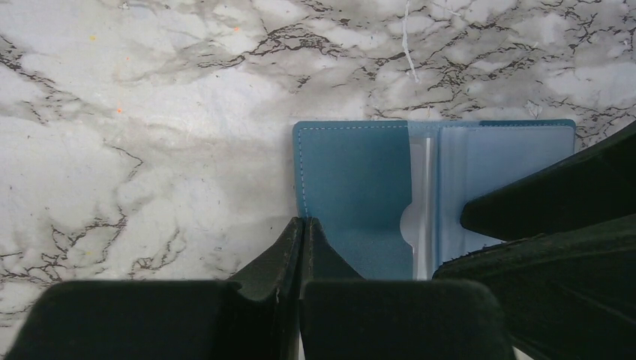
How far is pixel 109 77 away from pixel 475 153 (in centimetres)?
18.1

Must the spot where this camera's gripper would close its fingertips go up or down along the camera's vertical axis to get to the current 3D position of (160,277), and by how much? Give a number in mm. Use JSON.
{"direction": "down", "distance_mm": 25}

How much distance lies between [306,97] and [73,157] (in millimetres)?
108

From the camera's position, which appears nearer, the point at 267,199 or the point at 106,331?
the point at 106,331

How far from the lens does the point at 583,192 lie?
0.452 ft

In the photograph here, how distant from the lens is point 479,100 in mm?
176

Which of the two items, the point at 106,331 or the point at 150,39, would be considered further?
the point at 150,39

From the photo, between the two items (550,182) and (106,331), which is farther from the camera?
(550,182)

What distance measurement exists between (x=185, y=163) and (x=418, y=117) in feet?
0.388

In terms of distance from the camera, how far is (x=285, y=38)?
0.154 metres

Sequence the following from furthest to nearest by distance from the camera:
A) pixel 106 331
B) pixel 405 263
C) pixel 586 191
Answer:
pixel 405 263 > pixel 586 191 > pixel 106 331

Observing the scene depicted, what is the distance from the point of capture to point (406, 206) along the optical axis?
6.57 inches

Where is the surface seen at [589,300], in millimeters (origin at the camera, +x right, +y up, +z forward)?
(71, -31, 85)

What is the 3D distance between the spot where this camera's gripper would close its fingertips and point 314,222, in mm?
16

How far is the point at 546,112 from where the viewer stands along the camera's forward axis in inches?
7.25

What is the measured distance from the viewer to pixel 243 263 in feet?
0.523

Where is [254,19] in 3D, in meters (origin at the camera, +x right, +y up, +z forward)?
(-0.031, 0.077, 0.151)

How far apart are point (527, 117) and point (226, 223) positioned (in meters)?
0.174

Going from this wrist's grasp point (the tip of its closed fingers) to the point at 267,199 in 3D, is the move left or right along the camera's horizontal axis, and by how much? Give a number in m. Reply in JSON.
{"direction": "left", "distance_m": 0.019}

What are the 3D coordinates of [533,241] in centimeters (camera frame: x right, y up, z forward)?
(6.2, -1.7, 9.3)

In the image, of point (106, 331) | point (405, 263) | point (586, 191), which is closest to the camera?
point (106, 331)

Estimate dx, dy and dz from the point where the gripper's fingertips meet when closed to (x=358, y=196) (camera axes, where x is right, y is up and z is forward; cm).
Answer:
(2.6, 1.3, 1.2)

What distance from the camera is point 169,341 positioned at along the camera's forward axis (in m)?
0.030

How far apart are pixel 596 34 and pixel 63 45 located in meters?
0.275

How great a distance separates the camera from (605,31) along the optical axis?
0.187 meters

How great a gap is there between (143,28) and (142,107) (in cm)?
3.5

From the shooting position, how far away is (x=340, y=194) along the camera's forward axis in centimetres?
15.9
